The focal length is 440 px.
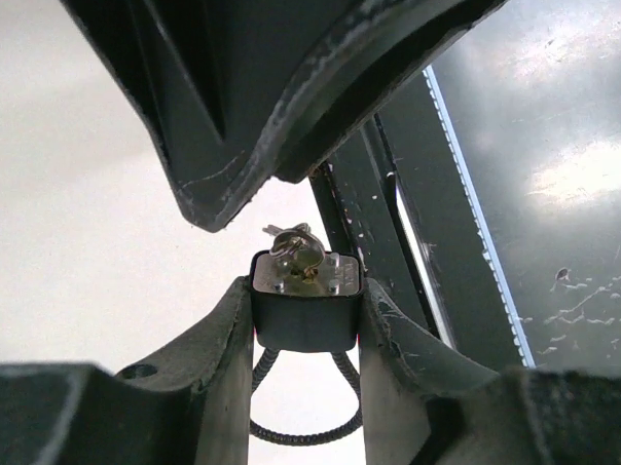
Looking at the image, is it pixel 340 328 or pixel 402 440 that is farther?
pixel 340 328

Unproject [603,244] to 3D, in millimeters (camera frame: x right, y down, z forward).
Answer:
(294, 13, 436)

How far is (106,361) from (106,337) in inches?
0.85

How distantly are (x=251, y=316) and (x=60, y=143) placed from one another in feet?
1.21

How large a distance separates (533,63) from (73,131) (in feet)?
1.48

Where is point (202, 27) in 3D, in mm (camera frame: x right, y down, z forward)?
(-18, -35, 75)

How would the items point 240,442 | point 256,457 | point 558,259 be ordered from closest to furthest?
point 240,442 → point 256,457 → point 558,259

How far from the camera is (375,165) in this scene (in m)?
0.42

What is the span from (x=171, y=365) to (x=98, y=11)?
0.07 meters

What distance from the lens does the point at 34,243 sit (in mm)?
394

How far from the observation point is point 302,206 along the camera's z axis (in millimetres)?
418

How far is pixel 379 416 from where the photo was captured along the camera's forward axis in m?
0.09

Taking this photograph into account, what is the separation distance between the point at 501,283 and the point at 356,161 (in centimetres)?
18.4

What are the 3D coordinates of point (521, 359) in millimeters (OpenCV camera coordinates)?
(204, 123, 420)

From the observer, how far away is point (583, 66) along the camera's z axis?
448 mm

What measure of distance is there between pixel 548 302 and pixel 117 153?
0.43 meters

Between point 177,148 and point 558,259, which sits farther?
point 558,259

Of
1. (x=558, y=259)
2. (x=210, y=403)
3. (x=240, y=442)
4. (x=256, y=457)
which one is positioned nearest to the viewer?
(x=210, y=403)

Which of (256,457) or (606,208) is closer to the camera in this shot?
(256,457)

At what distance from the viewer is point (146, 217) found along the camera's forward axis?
0.41 metres

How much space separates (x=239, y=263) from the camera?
1.343 ft

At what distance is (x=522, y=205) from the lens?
16.99 inches

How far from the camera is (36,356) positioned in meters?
0.39
